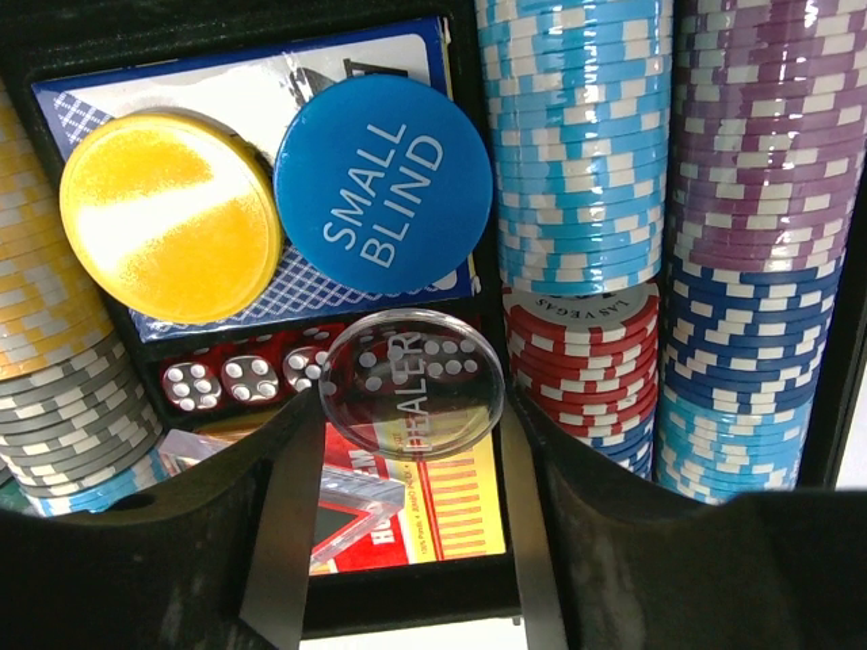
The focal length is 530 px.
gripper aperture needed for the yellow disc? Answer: 1.9 inches.
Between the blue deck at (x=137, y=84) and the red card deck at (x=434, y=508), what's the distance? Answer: 5.5 inches.
